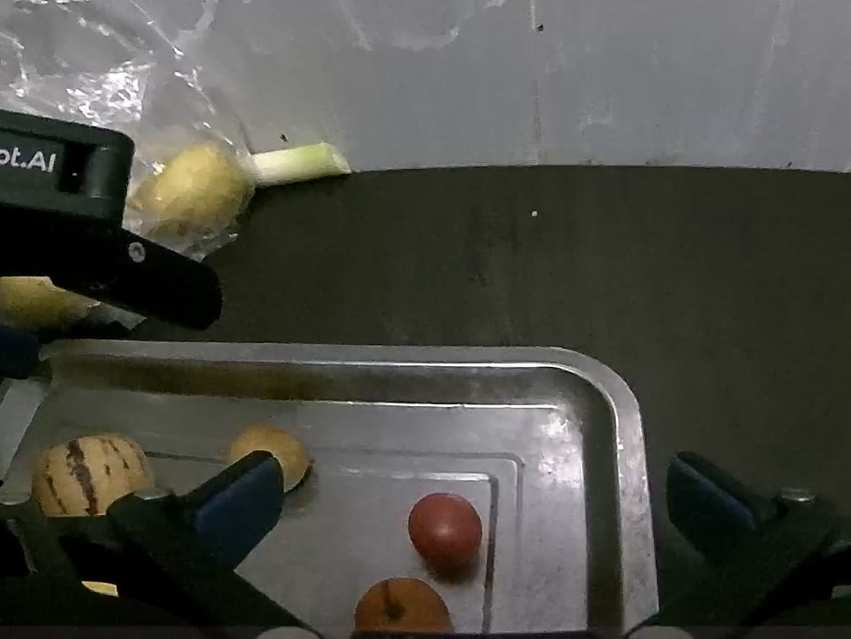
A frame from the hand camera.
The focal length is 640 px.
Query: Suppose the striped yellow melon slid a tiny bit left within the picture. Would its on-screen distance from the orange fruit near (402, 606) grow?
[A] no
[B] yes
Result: B
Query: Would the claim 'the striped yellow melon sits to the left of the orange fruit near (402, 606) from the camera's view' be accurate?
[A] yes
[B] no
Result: A
